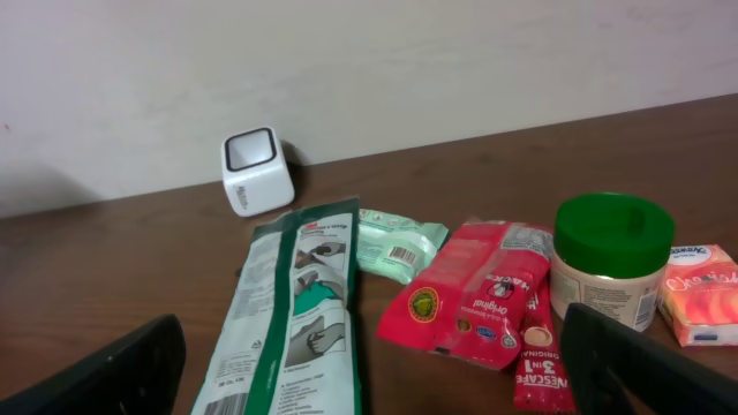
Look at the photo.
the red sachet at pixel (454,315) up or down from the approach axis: down
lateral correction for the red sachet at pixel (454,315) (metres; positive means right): +0.06
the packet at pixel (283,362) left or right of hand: left
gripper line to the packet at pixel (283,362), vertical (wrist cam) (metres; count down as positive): +0.15
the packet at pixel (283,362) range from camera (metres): 0.28
